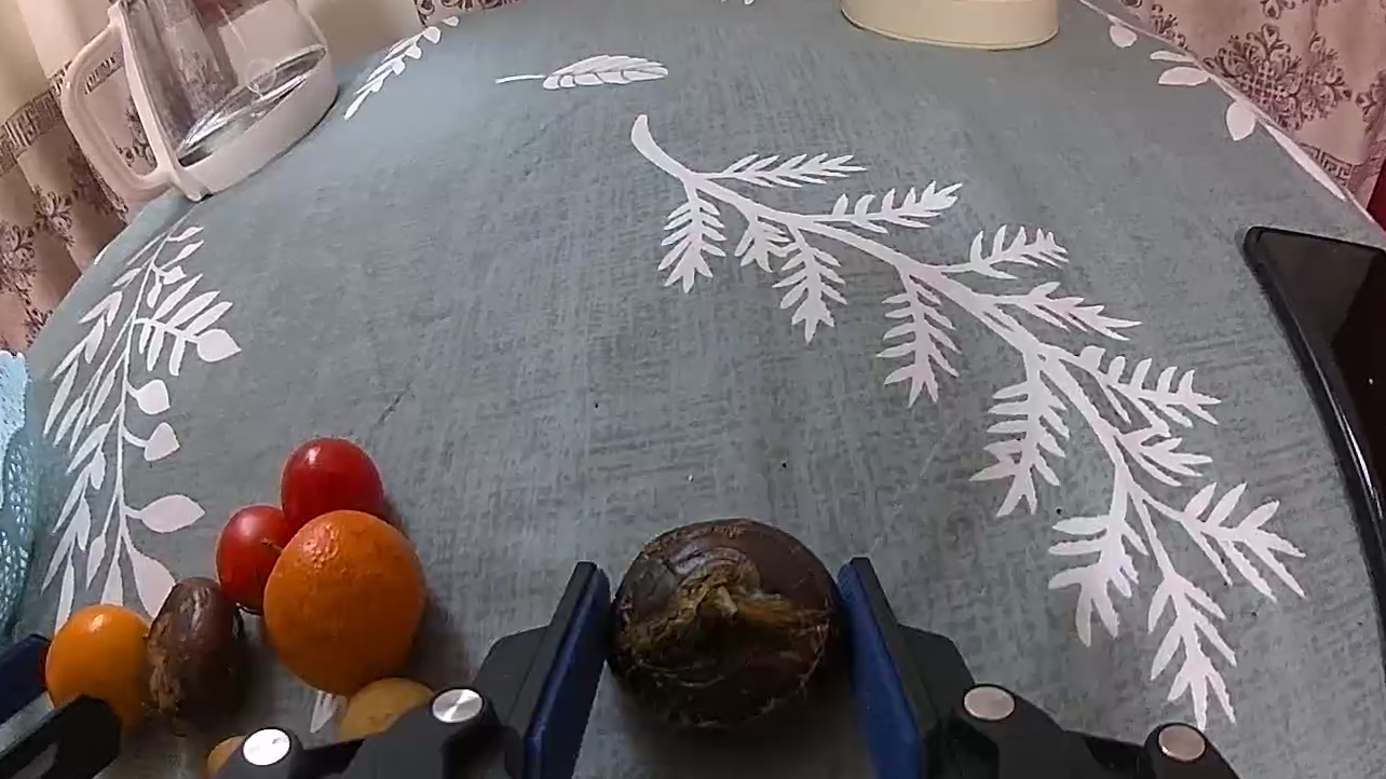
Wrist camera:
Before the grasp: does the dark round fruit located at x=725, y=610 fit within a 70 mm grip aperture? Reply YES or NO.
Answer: YES
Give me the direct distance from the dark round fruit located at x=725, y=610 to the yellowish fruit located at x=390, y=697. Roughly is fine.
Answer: approx. 68 mm
